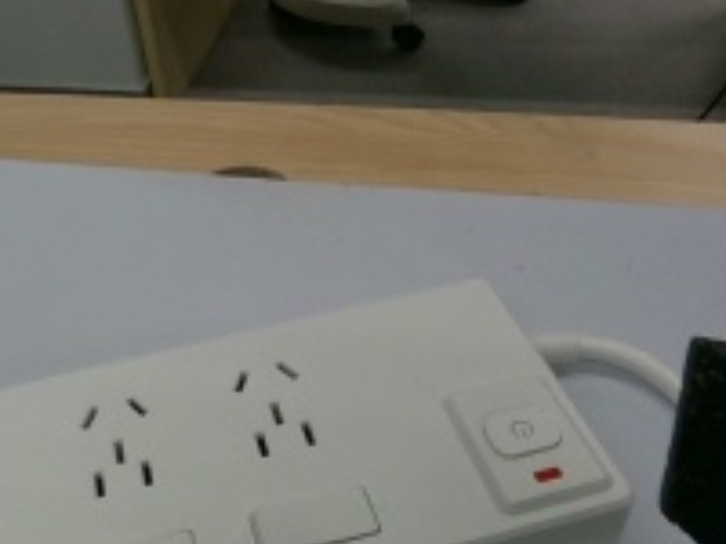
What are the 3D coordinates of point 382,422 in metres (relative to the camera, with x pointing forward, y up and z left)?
(0.211, -0.040, -0.005)

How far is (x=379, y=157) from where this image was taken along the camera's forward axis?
0.388 meters

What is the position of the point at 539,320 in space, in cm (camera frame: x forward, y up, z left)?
(27.6, -1.7, -5.8)

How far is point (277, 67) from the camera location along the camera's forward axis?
1699 millimetres

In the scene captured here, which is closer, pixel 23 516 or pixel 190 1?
pixel 23 516

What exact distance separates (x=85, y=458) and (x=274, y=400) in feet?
0.176

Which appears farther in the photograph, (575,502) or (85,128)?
(85,128)

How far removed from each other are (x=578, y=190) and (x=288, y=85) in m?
1.341

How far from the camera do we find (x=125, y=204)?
0.327 metres

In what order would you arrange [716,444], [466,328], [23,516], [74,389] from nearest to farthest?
1. [716,444]
2. [23,516]
3. [74,389]
4. [466,328]

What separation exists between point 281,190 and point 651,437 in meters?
0.171

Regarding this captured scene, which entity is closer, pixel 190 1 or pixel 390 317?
pixel 390 317

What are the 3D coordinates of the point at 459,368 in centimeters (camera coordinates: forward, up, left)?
(22.6, -2.7, -2.6)

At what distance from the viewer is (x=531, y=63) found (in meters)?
1.680

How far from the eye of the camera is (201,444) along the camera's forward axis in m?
0.205

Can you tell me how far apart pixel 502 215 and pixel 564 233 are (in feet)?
0.079

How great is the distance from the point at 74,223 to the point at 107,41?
1213 mm

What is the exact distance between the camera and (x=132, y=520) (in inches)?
7.35

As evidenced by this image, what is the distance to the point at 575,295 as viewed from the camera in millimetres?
285

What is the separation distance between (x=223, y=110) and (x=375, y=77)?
1.271m

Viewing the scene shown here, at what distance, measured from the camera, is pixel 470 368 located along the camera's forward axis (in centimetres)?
22.6

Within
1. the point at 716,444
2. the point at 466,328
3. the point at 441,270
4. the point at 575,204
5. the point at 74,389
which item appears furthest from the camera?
the point at 575,204

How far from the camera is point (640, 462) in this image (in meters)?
0.233
